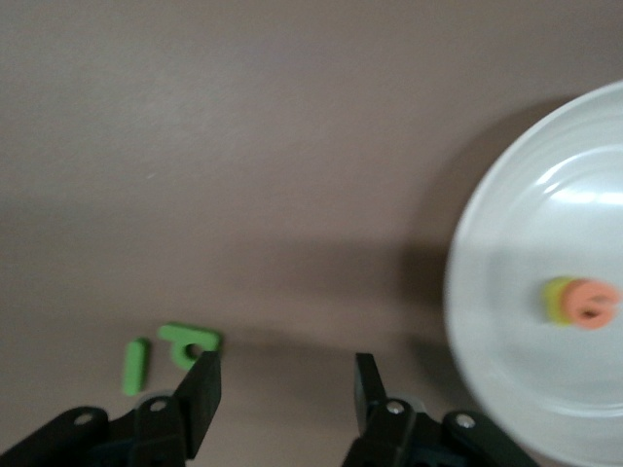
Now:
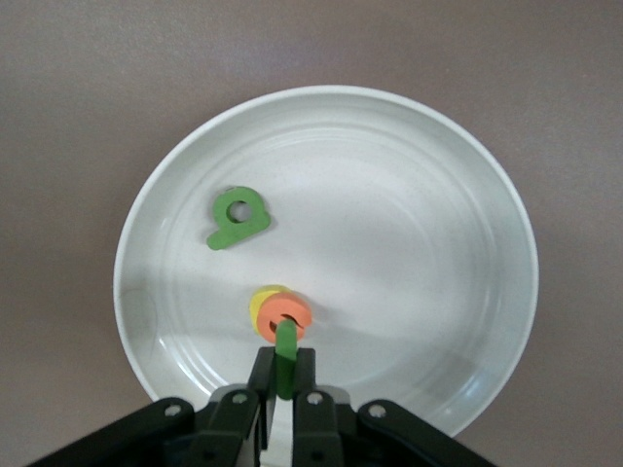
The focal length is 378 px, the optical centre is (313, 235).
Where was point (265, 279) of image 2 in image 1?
[548, 276]
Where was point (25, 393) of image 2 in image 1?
[321, 426]
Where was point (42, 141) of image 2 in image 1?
[338, 182]
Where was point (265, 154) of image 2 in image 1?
[543, 159]
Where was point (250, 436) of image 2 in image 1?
on the gripper
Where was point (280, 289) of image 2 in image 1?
[567, 282]
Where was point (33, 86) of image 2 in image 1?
[331, 136]
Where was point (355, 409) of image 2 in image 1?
on the gripper
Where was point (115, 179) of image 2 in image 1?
[402, 206]
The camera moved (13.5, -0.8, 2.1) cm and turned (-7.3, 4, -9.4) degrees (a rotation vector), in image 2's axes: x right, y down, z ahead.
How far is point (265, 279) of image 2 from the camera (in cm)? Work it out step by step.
In image 1: (548, 276)
Lens distortion: small
With the camera's turn undone = (548, 276) rotated by (7.3, -4, 9.4) degrees = (505, 261)
Disparity in x = 505 − 265 = 240 px
Pixels from centre = 505 − 313 = 192 px
Depth = (focal length × move right − pixels from centre × move ahead) / disparity = (378 × 13.5 − 192 × 2.1) / 240 = (5103 − 403.2) / 240 = 4699.8 / 240 = 19.6 cm
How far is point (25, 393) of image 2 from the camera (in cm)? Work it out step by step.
In image 1: (321, 426)
Lens distortion: small
With the camera's turn undone = (321, 426) rotated by (7.3, -4, 9.4) degrees = (269, 366)
Disparity in x = 269 − 25 = 244 px
Pixels from centre = 269 − 313 = -44 px
Depth = (focal length × move right − pixels from centre × move ahead) / disparity = (378 × 13.5 − (-44) × 2.1) / 244 = (5103 − (-92.4)) / 244 = 5195.4 / 244 = 21.3 cm
